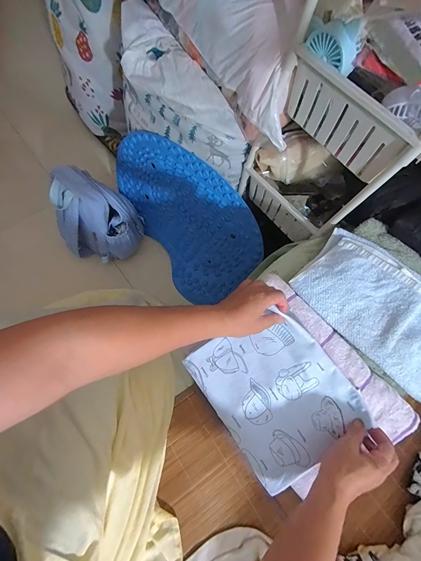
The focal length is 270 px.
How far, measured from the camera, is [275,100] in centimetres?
50.0

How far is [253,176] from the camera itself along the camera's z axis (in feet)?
2.303

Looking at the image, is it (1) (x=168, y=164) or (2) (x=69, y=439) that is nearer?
(2) (x=69, y=439)

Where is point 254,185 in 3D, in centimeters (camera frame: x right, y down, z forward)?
(12.0, -25.7, 74.0)

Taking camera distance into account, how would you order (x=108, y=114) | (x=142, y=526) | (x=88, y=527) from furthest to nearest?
(x=108, y=114) → (x=142, y=526) → (x=88, y=527)

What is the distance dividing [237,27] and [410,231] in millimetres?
476

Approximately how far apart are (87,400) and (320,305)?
413mm

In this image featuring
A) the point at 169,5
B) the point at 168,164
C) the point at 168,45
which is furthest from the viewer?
the point at 168,164

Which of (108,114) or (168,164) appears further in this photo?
(108,114)

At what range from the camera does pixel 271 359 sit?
1.521 ft

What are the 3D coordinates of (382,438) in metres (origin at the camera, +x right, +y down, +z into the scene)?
(0.250, 0.230, 0.397)

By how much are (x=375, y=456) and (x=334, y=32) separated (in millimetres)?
601

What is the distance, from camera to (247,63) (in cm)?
49.8

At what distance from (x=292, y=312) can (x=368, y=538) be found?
1.281 ft

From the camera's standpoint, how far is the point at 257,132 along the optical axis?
0.578 metres

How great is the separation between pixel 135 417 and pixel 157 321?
0.738 feet

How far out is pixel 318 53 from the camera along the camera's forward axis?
423 mm

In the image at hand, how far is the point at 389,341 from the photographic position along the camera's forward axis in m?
0.469

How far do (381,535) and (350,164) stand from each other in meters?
0.634

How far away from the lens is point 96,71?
95.6 centimetres

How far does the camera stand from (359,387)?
1.496 ft

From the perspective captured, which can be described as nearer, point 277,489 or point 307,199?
point 277,489

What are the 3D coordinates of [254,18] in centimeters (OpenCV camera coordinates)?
(7.5, -44.6, 46.3)
